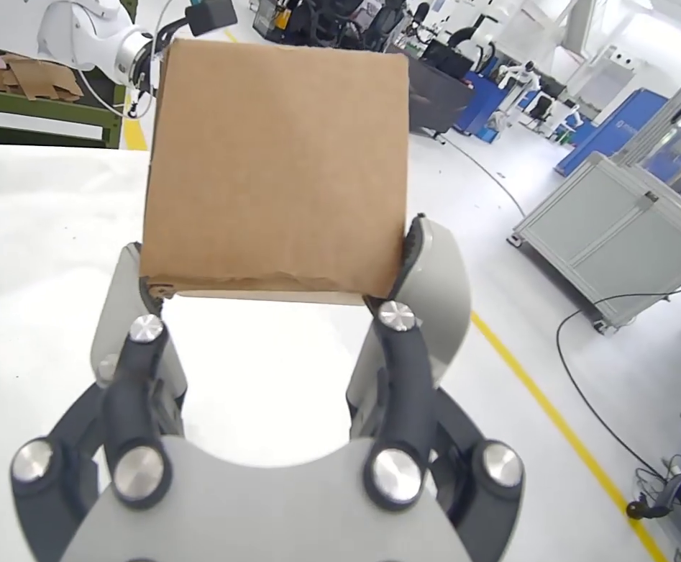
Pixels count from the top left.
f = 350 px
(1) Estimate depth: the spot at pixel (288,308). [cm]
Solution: roughly 53.9 cm
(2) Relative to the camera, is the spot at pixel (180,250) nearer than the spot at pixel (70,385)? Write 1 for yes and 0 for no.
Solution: 1
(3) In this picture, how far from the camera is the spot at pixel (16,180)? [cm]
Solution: roughly 41.1 cm
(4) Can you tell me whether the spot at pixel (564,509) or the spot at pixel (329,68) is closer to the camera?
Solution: the spot at pixel (329,68)
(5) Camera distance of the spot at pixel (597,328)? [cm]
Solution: roughly 278.1 cm
